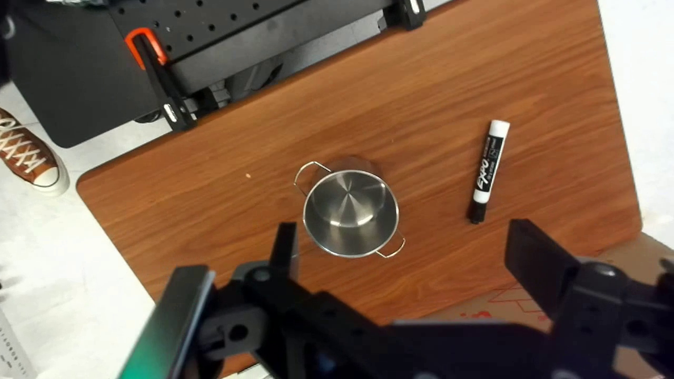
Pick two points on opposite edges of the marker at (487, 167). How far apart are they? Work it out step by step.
Real size ≈ 12.3 cm
Edge pixels: (472, 223), (501, 120)
Apparent size = √((501 - 472)² + (223 - 120)²) = 107 px
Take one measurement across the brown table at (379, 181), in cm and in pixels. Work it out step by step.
Real size ≈ 59.8 cm
Edge pixels: (135, 274), (615, 93)
Apparent size = √((615 - 135)² + (274 - 93)²) = 513 px
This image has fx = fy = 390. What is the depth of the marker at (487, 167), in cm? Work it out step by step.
Distance from the camera = focal length × real size / apparent size = 390 × 12.3 / 107 = 44.8 cm
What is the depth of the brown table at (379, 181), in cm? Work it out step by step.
Distance from the camera = focal length × real size / apparent size = 390 × 59.8 / 513 = 45.5 cm
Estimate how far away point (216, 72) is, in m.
0.426
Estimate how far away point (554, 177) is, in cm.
45.6
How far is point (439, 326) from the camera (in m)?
0.091
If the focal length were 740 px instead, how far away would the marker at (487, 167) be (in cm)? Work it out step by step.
Distance from the camera = focal length × real size / apparent size = 740 × 12.3 / 107 = 85.1 cm
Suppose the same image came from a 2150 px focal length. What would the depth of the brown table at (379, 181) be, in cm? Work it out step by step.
Distance from the camera = focal length × real size / apparent size = 2150 × 59.8 / 513 = 250.6 cm
